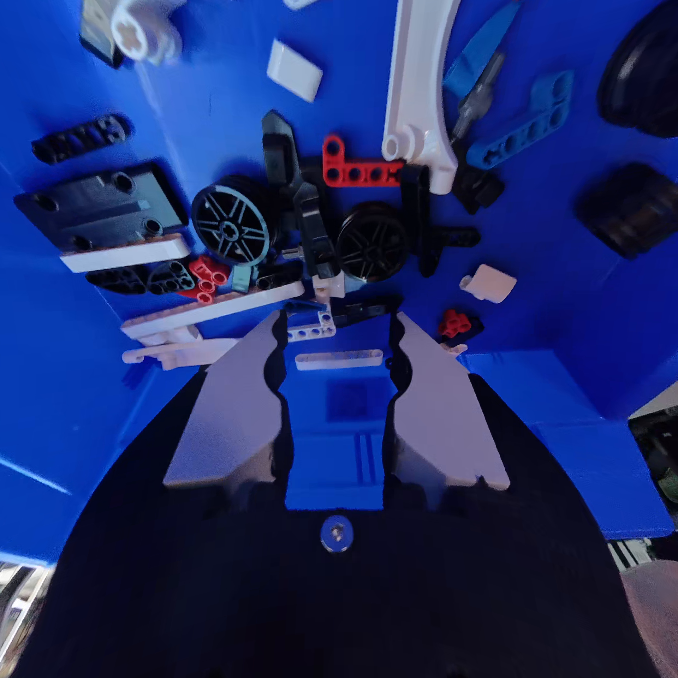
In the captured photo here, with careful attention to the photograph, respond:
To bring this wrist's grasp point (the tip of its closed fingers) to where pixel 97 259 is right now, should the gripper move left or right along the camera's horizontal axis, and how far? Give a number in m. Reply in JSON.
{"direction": "left", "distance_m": 0.104}

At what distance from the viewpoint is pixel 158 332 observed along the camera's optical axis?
0.511 ft

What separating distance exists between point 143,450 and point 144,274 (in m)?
0.097

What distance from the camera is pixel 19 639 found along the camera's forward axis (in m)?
3.501

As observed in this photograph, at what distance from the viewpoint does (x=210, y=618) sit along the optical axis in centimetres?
4.1

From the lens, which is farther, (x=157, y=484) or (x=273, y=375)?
(x=273, y=375)

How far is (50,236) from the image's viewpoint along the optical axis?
0.377 ft

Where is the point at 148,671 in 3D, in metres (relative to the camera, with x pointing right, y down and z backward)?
(-0.025, 0.043, -0.037)

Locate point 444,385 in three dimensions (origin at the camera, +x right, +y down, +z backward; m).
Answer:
(0.033, 0.014, -0.088)

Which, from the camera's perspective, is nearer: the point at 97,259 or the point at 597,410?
the point at 97,259

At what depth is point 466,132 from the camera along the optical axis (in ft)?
0.319

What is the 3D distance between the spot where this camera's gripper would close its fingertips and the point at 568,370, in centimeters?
14.9

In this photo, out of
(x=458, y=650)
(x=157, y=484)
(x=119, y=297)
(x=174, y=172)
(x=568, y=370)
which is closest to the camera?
(x=458, y=650)

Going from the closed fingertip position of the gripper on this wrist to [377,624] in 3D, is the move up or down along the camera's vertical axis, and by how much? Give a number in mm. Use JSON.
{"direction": "down", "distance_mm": 55}

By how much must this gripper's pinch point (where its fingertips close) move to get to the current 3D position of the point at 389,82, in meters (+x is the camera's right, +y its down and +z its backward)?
(0.016, -0.068, 0.061)

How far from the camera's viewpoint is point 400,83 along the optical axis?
0.088 m

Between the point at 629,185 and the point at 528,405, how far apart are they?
114 millimetres

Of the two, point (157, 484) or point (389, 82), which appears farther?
point (389, 82)

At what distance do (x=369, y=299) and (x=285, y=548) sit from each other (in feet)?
0.397

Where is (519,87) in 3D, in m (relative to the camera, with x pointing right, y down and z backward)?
(0.059, -0.083, -0.094)

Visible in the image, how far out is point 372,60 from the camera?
3.45 inches

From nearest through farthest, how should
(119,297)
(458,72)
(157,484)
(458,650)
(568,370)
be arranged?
(458,650), (157,484), (458,72), (119,297), (568,370)

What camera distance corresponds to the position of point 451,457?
67 millimetres

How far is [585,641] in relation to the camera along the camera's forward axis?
1.55 inches

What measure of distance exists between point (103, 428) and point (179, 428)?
0.369 feet

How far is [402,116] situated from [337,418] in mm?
140
